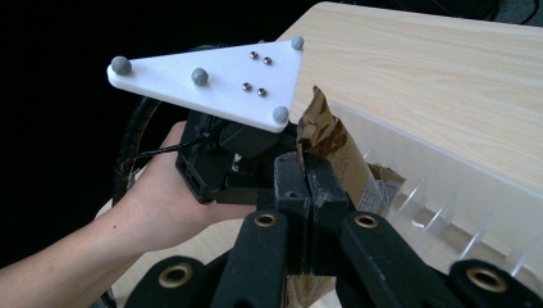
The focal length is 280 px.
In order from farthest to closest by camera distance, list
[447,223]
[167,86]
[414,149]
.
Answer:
[447,223] > [414,149] > [167,86]

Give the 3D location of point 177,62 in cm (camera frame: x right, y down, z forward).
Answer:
(-4.2, -4.1, 12.3)

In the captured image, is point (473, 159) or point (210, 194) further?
point (473, 159)

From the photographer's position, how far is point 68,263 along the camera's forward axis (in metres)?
0.203

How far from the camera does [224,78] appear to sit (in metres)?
0.125

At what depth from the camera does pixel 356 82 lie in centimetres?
41.1

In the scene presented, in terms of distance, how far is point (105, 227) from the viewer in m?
0.201

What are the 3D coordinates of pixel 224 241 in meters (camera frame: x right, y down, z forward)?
(-0.058, 0.110, 0.347)

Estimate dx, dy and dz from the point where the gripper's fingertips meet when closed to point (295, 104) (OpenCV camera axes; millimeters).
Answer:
(30, -85, 332)

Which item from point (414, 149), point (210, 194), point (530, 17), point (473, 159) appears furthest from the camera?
point (530, 17)

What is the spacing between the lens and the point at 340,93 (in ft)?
1.361

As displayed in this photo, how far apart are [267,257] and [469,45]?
427mm

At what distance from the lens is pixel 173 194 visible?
7.05 inches

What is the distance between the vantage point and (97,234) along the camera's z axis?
20.2 centimetres

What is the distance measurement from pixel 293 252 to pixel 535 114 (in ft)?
1.102

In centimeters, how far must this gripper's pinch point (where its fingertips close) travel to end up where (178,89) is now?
5.9

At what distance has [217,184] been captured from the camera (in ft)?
0.518

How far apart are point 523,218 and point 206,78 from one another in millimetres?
226

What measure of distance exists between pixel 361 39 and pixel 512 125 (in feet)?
0.842

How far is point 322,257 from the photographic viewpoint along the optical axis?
0.076 meters

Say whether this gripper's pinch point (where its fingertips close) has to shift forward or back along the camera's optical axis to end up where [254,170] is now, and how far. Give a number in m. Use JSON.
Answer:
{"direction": "forward", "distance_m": 0.059}

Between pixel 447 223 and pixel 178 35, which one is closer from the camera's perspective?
pixel 447 223

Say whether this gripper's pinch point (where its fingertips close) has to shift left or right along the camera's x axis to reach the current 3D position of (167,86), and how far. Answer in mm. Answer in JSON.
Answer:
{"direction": "left", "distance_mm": 52}

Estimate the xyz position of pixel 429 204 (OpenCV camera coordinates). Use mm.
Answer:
(153, 49, 267)

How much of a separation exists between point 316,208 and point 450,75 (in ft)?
1.199

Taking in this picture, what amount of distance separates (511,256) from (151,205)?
0.278 meters

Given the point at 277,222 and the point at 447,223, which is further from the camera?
the point at 447,223
